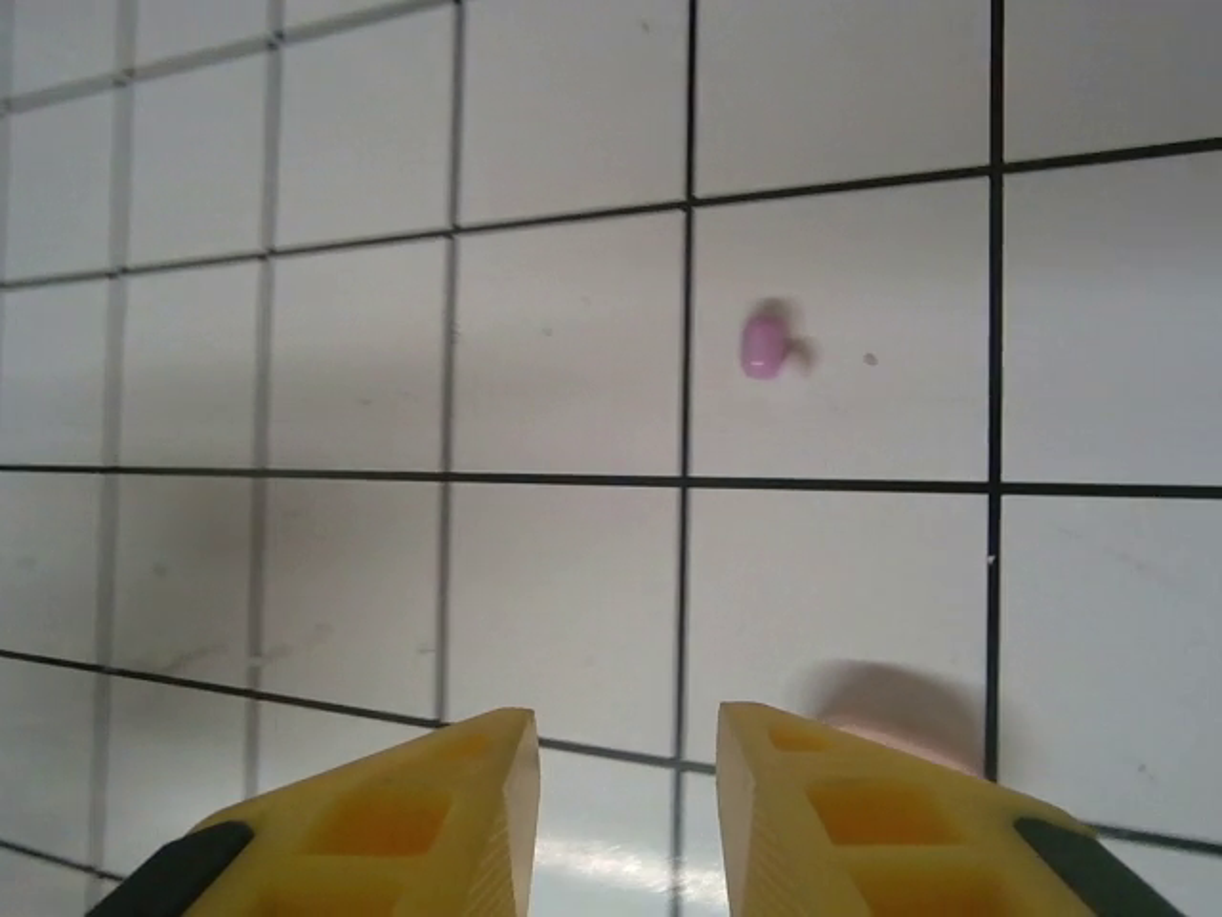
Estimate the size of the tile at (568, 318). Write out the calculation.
Physical span ~ 9.4 cm
Opposite edges: (568, 226), (568, 470)
Span in pixels = 470 - 226 = 244 px
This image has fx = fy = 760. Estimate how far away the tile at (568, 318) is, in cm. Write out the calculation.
Depth = focal length * physical span / span in pixels = 760 * 9.4 / 244 = 29.3 cm
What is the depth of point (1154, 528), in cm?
21.7
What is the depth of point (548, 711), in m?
0.286
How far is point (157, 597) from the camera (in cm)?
36.3
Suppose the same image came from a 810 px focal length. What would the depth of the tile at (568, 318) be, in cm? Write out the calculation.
Depth = focal length * physical span / span in pixels = 810 * 9.4 / 244 = 31.2 cm
